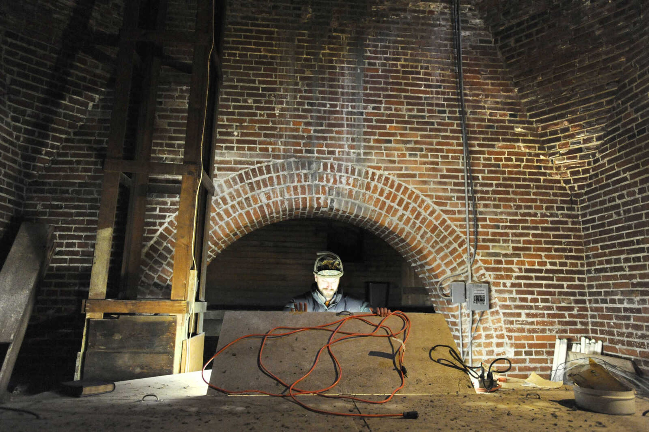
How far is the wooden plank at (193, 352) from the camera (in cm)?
342.6
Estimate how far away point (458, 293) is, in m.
4.359
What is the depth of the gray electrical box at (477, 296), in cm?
434.0
